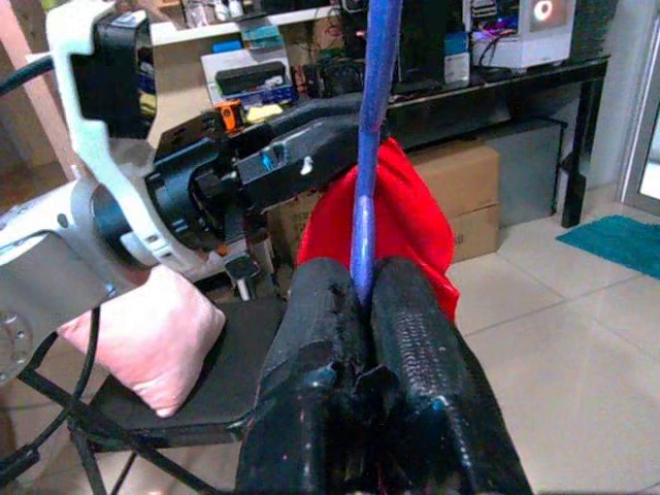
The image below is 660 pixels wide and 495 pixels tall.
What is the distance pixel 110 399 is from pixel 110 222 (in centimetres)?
82.3

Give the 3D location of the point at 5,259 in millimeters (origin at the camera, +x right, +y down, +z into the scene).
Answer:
(-136, 8, 174)

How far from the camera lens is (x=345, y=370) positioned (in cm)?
6.1

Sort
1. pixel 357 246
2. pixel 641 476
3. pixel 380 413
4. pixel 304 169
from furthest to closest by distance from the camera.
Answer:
pixel 641 476 → pixel 304 169 → pixel 357 246 → pixel 380 413

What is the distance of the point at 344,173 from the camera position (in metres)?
0.159

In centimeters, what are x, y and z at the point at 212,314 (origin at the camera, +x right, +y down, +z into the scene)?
(-26.2, 16.3, 92.7)

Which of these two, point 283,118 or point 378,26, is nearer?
point 378,26

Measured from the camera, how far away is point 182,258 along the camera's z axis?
18.8cm

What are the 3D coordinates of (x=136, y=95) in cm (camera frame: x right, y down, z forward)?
(-7.3, -5.5, 15.5)

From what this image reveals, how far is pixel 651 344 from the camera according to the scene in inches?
41.36

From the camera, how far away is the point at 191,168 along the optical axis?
6.90 inches

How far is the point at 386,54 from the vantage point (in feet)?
0.247

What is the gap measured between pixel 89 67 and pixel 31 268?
0.091 metres

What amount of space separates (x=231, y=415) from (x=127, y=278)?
0.656 meters

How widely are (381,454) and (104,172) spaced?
0.152 meters

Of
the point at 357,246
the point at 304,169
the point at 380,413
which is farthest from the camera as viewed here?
the point at 304,169

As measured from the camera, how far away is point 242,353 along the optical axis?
0.889 metres

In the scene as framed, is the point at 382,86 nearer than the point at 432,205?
Yes

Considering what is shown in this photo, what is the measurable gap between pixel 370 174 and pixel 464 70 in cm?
144.4

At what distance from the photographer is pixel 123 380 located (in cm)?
76.2

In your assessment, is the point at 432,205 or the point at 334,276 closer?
the point at 334,276

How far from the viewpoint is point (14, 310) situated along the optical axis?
18.3cm

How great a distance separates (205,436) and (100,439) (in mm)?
206
